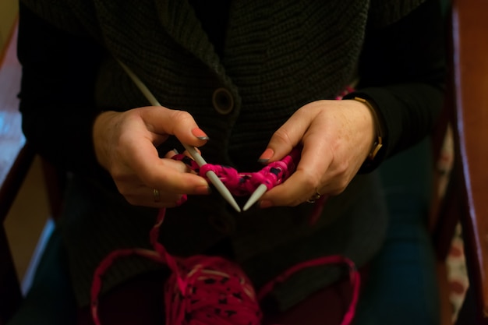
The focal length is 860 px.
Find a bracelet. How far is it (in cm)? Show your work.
Position in the image: (377, 128)
Edge pixels: (367, 100), (373, 159)
Apparent span = sqrt((373 - 367)**2 + (159 - 100)**2) = 59 px
Actual span ~ 6.7 cm
Distance from the camera = focal length * actual span / apparent span = 860 * 6.7 / 59 = 97.7 cm
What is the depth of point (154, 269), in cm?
118.9
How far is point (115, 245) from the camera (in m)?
1.21
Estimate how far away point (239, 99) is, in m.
0.95
